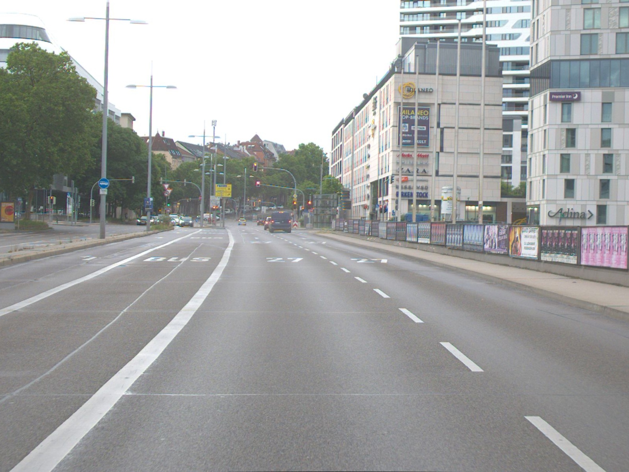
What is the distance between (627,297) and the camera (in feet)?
76.1

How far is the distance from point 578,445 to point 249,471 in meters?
2.34

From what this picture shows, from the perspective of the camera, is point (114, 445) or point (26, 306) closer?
point (114, 445)

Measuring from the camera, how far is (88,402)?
432 inches

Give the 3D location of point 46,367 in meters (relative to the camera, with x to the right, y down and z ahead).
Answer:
(-2.68, 1.31, 13.51)

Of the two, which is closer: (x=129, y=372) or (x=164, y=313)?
(x=129, y=372)

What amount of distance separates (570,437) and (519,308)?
1256cm

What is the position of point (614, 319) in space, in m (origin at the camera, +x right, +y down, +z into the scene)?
(4.50, 1.24, 20.16)

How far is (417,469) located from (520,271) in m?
25.3

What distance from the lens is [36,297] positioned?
24.2 metres

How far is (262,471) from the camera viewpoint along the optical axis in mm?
7962

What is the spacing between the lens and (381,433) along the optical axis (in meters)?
9.51

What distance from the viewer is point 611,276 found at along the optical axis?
29.5 metres

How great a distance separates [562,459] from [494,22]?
3899 cm

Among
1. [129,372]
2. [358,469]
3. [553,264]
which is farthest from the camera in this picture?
[553,264]

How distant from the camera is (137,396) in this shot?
11.3 m

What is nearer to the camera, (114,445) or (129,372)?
(114,445)

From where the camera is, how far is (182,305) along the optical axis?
22042 mm

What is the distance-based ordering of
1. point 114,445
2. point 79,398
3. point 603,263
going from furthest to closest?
point 603,263, point 79,398, point 114,445

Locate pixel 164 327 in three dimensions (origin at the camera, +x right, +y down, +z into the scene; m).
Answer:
(-1.99, 1.20, 17.83)

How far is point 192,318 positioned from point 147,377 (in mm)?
6594

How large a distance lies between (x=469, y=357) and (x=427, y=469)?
646cm

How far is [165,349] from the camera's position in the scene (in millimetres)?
15100
